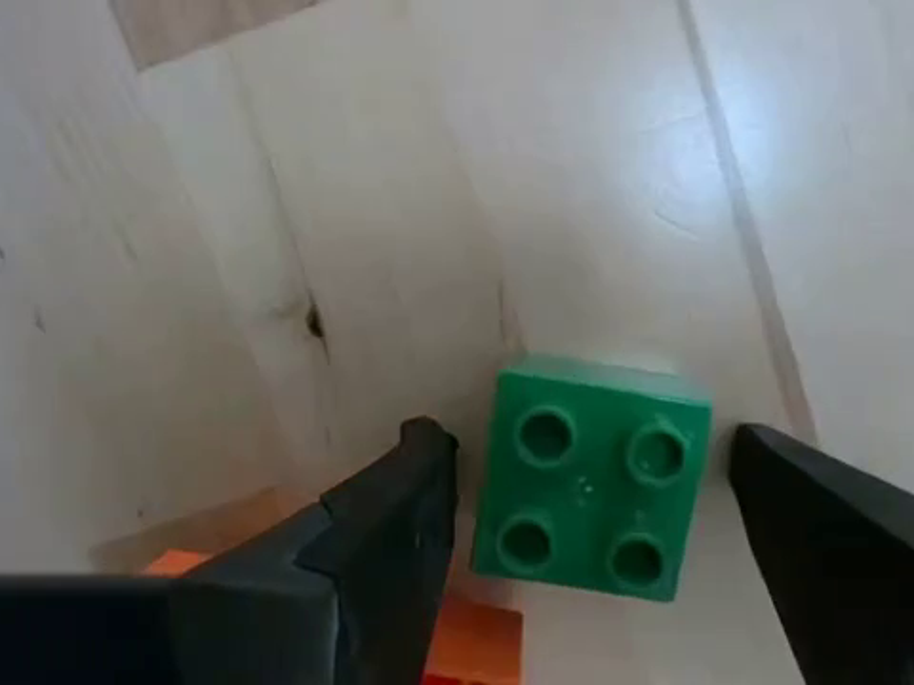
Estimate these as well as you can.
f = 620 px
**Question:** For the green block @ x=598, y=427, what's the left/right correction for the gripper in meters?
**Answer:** For the green block: 0.003 meters left.

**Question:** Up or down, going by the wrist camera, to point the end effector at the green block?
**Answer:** That's a move up.

